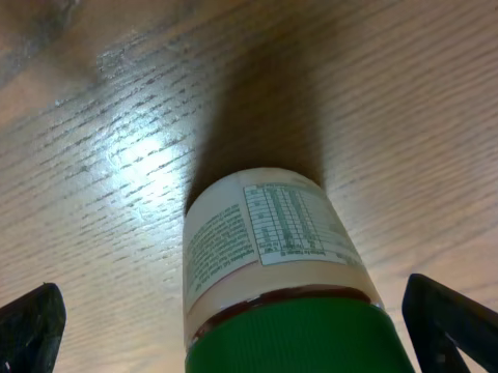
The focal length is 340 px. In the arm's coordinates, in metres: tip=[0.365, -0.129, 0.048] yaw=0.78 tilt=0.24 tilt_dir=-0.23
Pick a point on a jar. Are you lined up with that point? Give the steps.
Jar: at (285, 315)
Going straight down, the gripper lands at: (225, 308)
Error right in the picture ~ 0.015 m
Error up in the picture ~ 0.006 m (measured parallel to the ground, though from here the point appears below the landing spot)
Picture right, in the arm's axes = (cos(yaw), sin(yaw)) = (cos(0.78), sin(0.78)) = (0.711, 0.703)
Picture up, in the arm's axes = (-sin(yaw), cos(yaw)) = (-0.703, 0.711)
Move = error right * picture right + error up * picture up = 0.015 * (0.711, 0.703) + 0.006 * (-0.703, 0.711) = (0.006, 0.015) m
New position = tip + move = (0.365, -0.129) + (0.006, 0.015) = (0.371, -0.114) m
Distance to move = sqrt(0.006**2 + 0.015**2) = 0.016 m
Lined up (within 0.02 m)? 0.016 < 0.02, so yes
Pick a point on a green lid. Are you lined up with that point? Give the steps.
Green lid: at (313, 335)
Going straight down, the gripper lands at: (225, 308)
Error right in the picture ~ 0.020 m
Error up in the picture ~ 0.006 m (measured parallel to the ground, though from here the point appears below the landing spot)
Picture right, in the arm's axes = (cos(yaw), sin(yaw)) = (cos(0.78), sin(0.78)) = (0.711, 0.703)
Picture up, in the arm's axes = (-sin(yaw), cos(yaw)) = (-0.703, 0.711)
Move = error right * picture right + error up * picture up = 0.020 * (0.711, 0.703) + 0.006 * (-0.703, 0.711) = (0.010, 0.018) m
New position = tip + move = (0.365, -0.129) + (0.010, 0.018) = (0.375, -0.111) m
Distance to move = sqrt(0.010**2 + 0.018**2) = 0.021 m
Lined up (within 0.02 m)? 0.021 >= 0.02, so no
